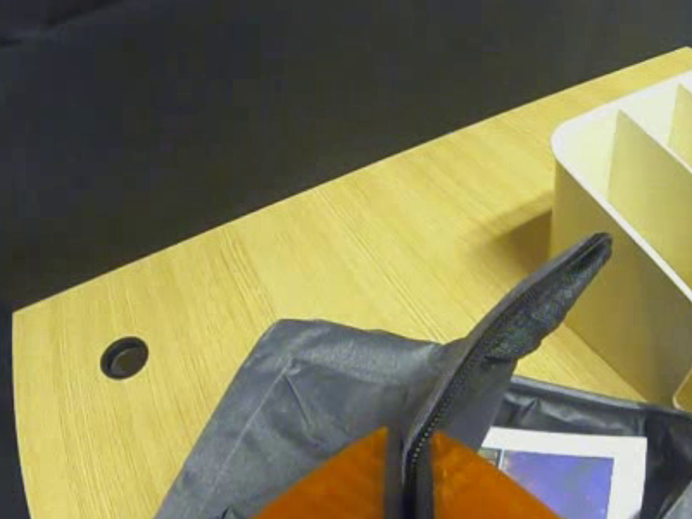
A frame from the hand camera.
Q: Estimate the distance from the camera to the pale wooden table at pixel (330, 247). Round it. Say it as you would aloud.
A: Sixty-two centimetres.
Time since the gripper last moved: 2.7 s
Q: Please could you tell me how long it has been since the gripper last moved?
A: It has been 2.7 s since the gripper last moved.
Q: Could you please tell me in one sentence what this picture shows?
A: An orange-fingered gripper is at a dark grey fabric bag with an open zip, on a pale wooden table beside a cream divided container.
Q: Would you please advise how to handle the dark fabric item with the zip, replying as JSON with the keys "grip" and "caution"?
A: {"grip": "Pinch the raised zipped edge gently but firmly", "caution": "Move it slowly, as the fabric is floppy and there is something inside"}
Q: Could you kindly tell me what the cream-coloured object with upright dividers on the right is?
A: It is an open container with compartments, like a desk organiser.
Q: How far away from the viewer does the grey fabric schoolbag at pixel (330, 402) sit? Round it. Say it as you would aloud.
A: Forty-four centimetres.
